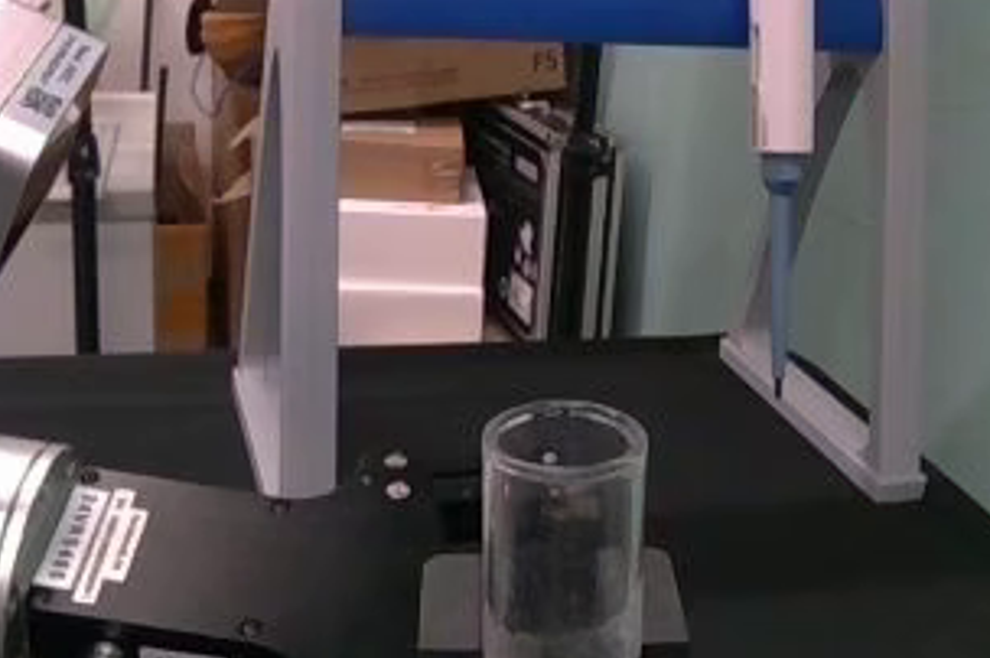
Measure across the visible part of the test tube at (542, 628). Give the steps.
Actual span: about 1.8 cm
Edge pixels: (483, 628), (639, 628)
Span in pixels = 639 - 483 = 156 px
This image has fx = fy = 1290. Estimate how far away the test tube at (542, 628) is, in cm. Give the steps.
Distance from the camera = focal length * actual span / span in pixels = 1290 * 1.8 / 156 = 14.9 cm
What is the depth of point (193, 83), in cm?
262.1
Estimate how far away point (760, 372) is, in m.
0.715
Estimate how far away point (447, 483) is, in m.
0.345
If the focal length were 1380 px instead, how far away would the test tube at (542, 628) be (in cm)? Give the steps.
Distance from the camera = focal length * actual span / span in pixels = 1380 * 1.8 / 156 = 15.9 cm
